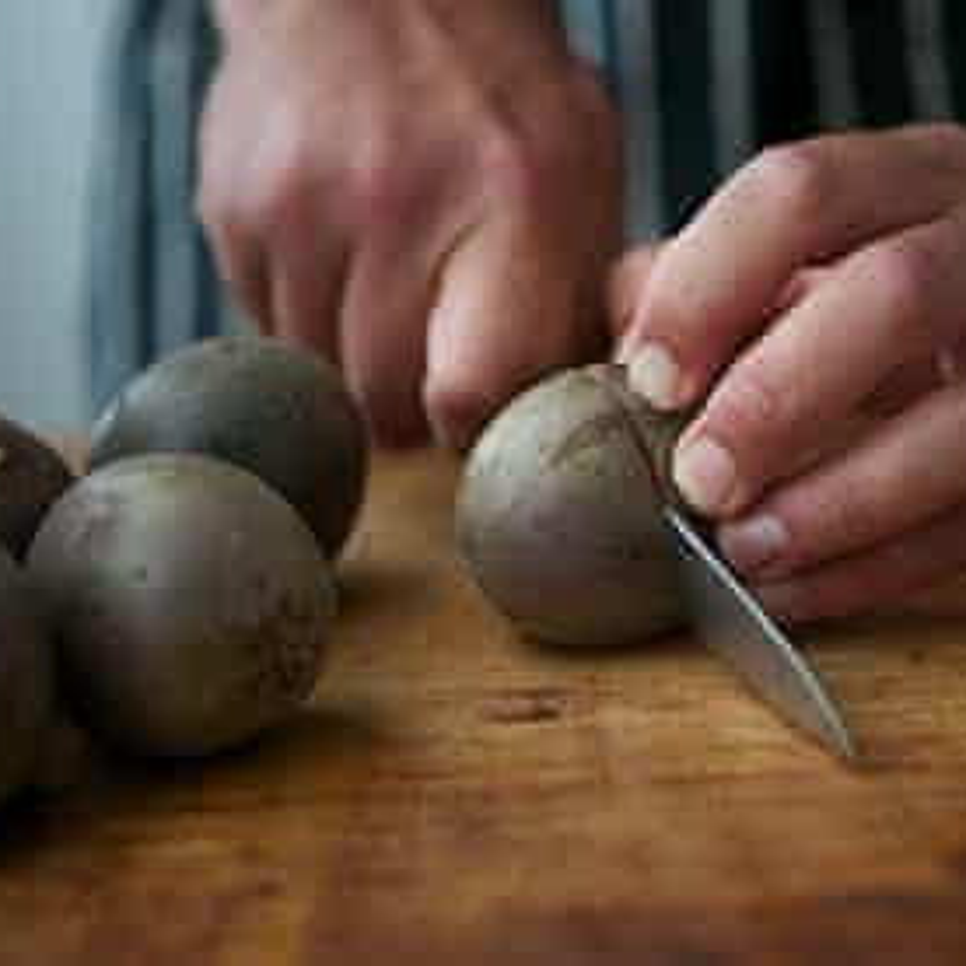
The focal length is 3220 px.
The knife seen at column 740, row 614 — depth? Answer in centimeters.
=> 61.4 cm
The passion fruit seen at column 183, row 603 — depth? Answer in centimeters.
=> 57.5 cm
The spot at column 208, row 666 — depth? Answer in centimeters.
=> 57.6 cm
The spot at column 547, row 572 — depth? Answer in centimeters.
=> 63.5 cm
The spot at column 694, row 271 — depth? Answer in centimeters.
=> 64.8 cm
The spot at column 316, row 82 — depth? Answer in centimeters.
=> 78.0 cm
